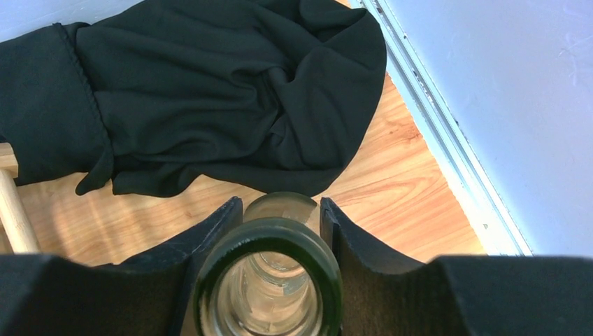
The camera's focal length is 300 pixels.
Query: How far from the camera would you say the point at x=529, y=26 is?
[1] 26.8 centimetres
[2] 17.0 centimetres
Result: 1
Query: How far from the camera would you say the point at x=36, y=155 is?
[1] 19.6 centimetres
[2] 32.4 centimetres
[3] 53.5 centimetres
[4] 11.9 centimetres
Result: 2
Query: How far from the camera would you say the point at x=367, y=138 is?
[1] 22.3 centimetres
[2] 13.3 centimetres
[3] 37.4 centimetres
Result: 3
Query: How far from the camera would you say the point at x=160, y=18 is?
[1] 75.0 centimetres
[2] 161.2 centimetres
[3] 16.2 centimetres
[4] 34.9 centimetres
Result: 4
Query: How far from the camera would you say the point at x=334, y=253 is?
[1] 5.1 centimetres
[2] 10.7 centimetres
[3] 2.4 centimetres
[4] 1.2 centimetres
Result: 2
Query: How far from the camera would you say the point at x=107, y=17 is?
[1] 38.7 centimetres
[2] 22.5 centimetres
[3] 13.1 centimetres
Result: 1
